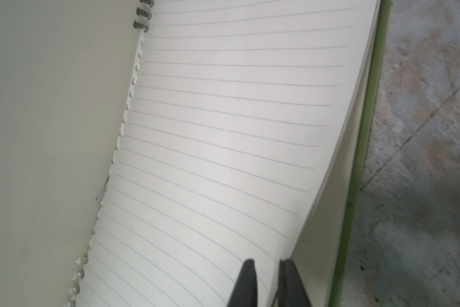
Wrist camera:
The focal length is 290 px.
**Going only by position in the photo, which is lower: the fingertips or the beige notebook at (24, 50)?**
the fingertips

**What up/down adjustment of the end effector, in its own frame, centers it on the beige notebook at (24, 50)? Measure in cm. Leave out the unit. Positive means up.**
4.8

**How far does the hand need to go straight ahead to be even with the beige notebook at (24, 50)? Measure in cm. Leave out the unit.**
8.4

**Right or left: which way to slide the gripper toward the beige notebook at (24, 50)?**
left

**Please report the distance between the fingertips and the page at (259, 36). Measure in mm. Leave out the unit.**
112

